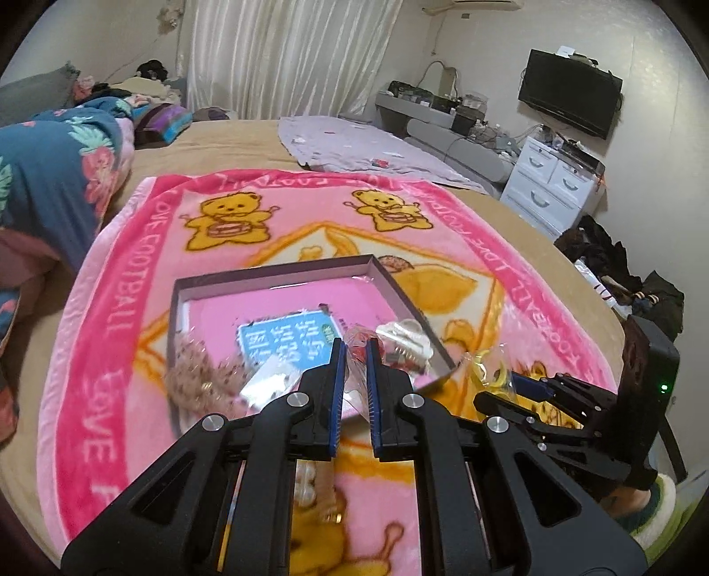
**Question:** From the camera, how far is the surface at (308,253)? No need to be exact. Tell me briefly.
**Answer:** Somewhere near 0.46 meters.

**Question:** Tell me the distance from the viewpoint to the surface at (272,420). No need to be exact. Tell me briefly.
**Answer:** 0.06 meters or so.

**Question:** At what distance from the camera does the surface at (165,317) appear? No need to be exact. Tell me briefly.
**Answer:** Depth: 0.30 meters.

**Question:** Please give distance of the surface at (362,228) from the surface at (165,317). No need to be exact. Tell me briefly.
**Answer:** I get 0.41 meters.

